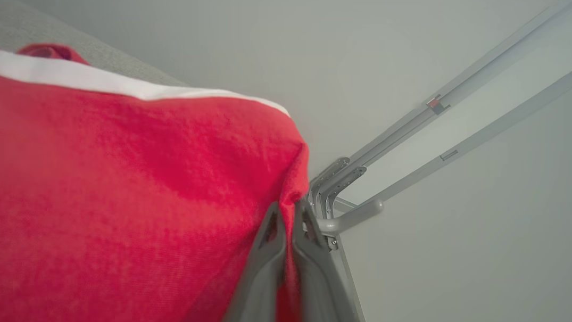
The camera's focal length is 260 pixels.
Quick check: how far is the spot at pixel (x=480, y=64) from the spot at pixel (x=283, y=58) in centimetres? Number only.
42.9
Please compute the straight-line distance between the spot at pixel (x=326, y=82) and the spot at pixel (x=565, y=16). Use centimetres. Number only.
48.2
what depth is the spot at pixel (x=565, y=16) at
Use centimetres. Number only.
50.4
distance from camera to the spot at pixel (x=502, y=137) in centimetres? Number only.
53.5
